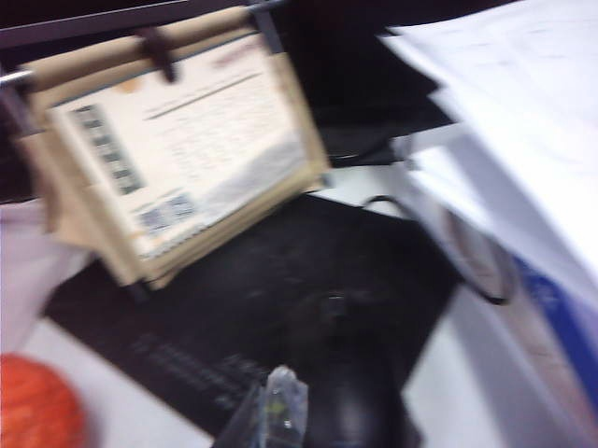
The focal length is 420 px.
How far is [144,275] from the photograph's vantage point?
29.5 cm

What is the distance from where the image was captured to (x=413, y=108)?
17.88 inches

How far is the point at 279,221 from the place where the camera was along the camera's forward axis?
356mm

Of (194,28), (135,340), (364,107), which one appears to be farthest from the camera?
(364,107)

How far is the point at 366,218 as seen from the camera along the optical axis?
348 millimetres

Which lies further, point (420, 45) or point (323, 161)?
point (323, 161)

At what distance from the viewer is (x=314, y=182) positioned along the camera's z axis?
0.389 m

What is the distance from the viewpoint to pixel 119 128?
0.286m

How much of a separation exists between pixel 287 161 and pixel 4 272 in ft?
0.792

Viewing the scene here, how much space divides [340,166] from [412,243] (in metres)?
0.134

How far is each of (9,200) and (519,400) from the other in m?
0.404

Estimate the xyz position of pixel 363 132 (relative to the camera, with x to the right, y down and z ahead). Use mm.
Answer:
(64, -98, 458)

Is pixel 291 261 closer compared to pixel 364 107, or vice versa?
pixel 291 261

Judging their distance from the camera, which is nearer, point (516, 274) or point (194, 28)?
point (516, 274)

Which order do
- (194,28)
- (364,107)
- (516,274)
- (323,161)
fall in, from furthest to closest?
(364,107) → (323,161) → (194,28) → (516,274)

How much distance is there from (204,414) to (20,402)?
0.087 metres

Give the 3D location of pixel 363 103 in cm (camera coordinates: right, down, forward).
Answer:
(6.3, -13.0, 46.0)

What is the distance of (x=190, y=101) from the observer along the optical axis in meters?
0.312

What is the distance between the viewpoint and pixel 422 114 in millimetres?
452

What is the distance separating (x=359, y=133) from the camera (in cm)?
45.8

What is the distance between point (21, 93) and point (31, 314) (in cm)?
14.9

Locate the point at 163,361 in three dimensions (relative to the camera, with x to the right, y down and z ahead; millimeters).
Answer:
(-84, 84, 256)

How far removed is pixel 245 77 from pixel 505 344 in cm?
26.3
